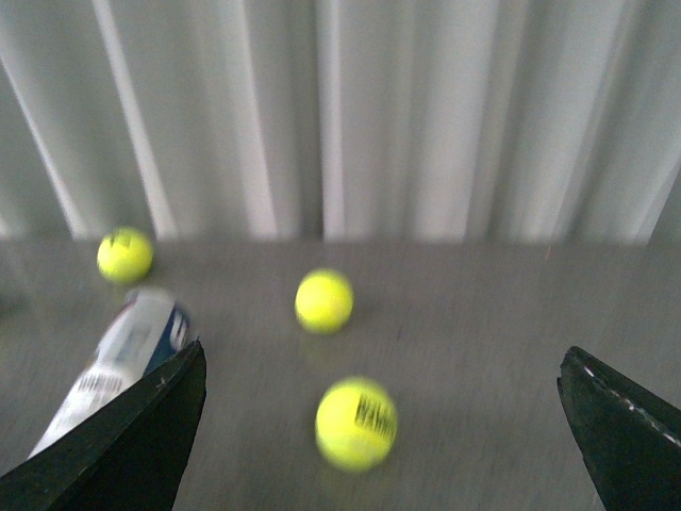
How far does the TCP still need to travel forward to reach the level of the can at (147, 332)?
A. 39 cm
B. 64 cm
C. 104 cm
D. 24 cm
Answer: D.
Which way must you shift to be aligned with the can at (147, 332): left or right?
A. right
B. left
Answer: B.
